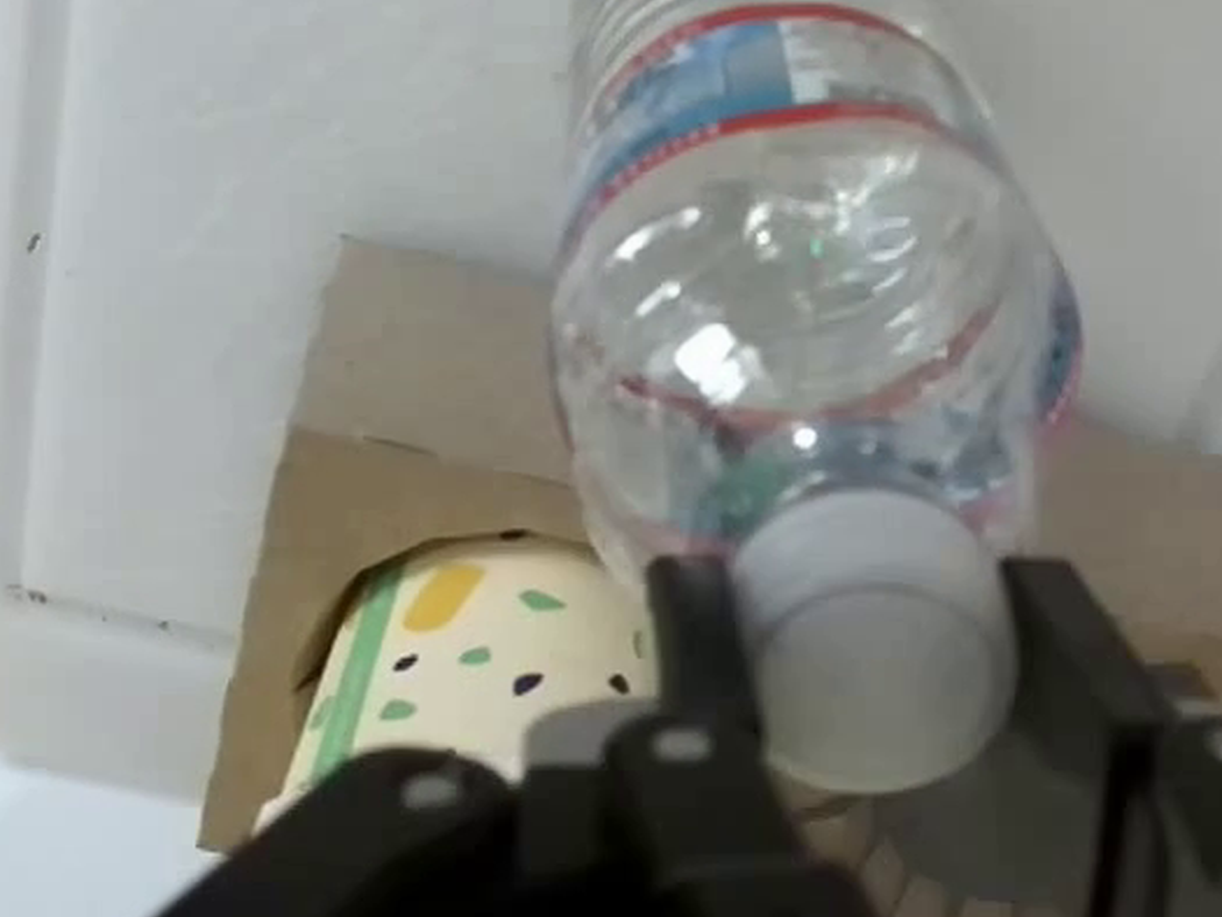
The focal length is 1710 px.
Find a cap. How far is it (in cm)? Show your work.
Position in the image: (876, 627)
Edges: (846, 491), (911, 786)
Apparent span = sqrt((911 - 846)^2 + (786 - 491)^2) = 302 px
Actual span ≈ 2.9 cm
Depth = focal length * actual span / apparent span = 1710 * 2.9 / 302 = 16.4 cm
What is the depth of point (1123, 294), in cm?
35.7
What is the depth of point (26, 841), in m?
0.43
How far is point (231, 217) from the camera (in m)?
0.35
